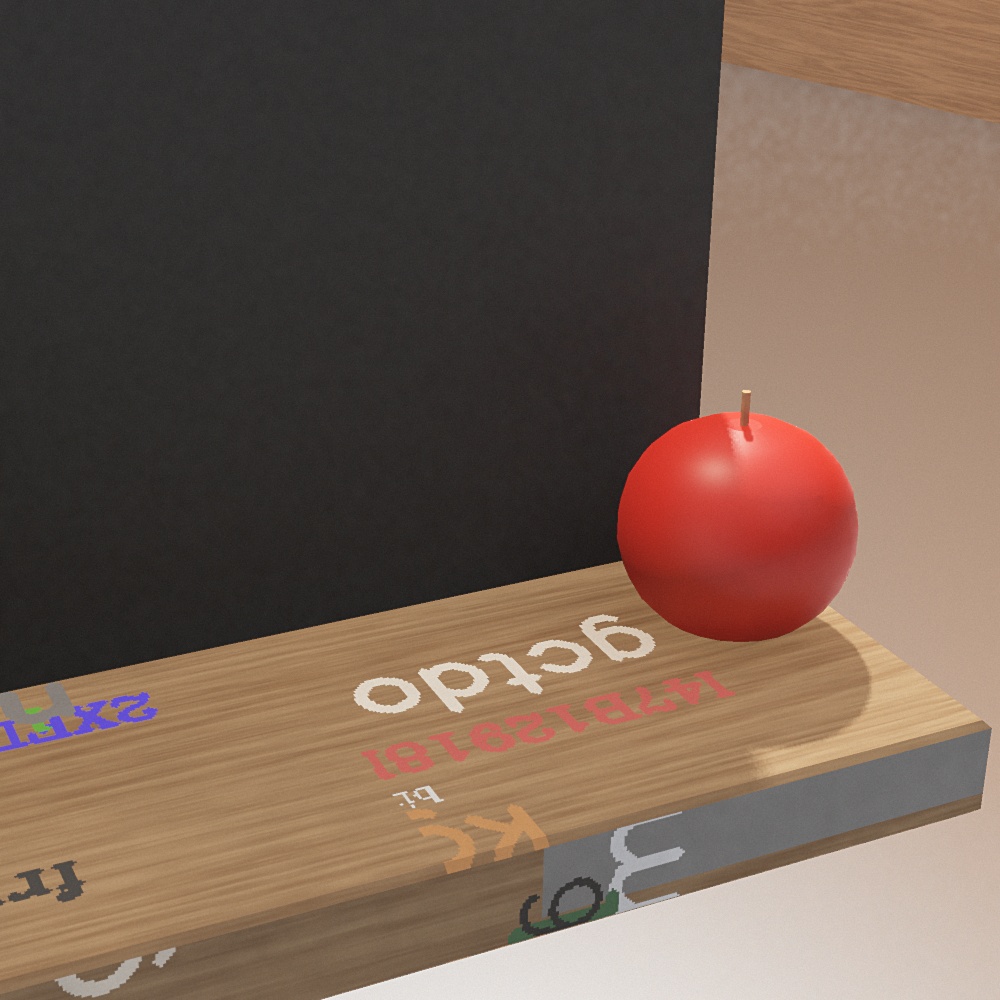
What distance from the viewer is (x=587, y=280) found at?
56.3 centimetres

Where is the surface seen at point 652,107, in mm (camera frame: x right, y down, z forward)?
(44, -112, 551)

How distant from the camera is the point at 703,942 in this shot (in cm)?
140.8

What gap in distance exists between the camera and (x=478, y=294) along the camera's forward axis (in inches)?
21.59

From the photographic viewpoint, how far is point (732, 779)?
1.622ft

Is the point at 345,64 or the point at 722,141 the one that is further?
the point at 722,141

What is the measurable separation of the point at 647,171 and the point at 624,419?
7.7 centimetres

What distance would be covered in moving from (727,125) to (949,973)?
8.447 feet

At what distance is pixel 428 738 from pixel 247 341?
11.8 cm

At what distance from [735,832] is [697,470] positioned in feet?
0.33

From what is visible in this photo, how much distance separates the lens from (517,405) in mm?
569

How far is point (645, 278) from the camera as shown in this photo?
1.877ft

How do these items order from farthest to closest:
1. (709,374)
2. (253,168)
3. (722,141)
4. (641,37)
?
1. (722,141)
2. (709,374)
3. (641,37)
4. (253,168)

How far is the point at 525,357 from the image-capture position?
0.56m

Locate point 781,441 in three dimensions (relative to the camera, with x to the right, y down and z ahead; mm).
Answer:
(79, -16, 538)

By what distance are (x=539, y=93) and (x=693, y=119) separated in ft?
0.17

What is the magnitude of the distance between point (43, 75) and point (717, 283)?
240.2 cm

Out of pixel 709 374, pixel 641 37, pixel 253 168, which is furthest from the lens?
pixel 709 374

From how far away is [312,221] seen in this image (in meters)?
0.52

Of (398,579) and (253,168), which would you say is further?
(398,579)

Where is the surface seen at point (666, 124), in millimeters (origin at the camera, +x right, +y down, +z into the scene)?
(48, -108, 555)

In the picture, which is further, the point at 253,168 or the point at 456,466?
the point at 456,466

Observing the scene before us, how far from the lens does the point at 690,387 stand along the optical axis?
0.59m
